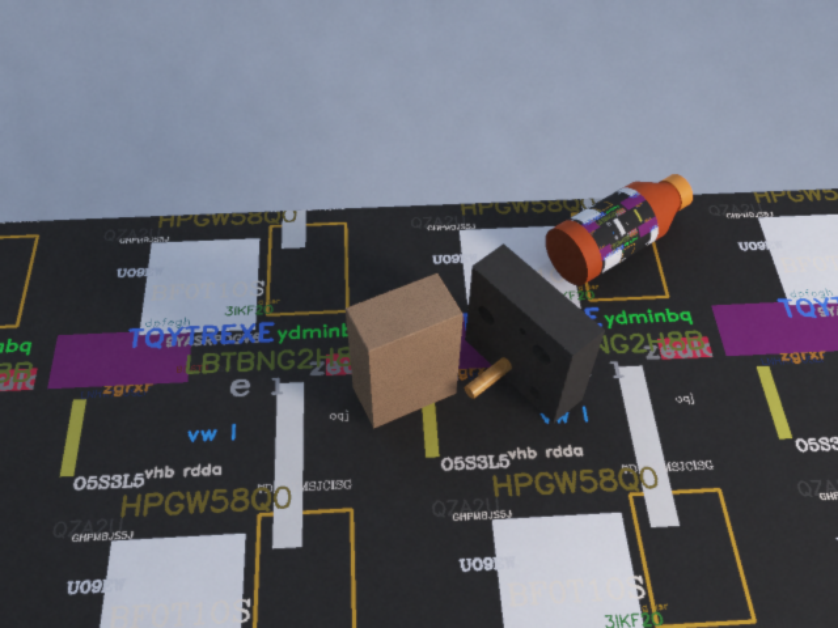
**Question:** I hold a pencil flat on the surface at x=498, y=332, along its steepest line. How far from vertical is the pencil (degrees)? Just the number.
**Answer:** 0

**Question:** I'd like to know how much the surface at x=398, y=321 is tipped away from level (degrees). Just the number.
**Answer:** 0

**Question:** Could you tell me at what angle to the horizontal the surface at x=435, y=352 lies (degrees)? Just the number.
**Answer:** 90

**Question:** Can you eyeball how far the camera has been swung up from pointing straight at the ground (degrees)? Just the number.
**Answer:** 34

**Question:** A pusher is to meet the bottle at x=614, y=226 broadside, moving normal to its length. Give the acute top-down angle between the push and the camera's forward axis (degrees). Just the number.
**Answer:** 35

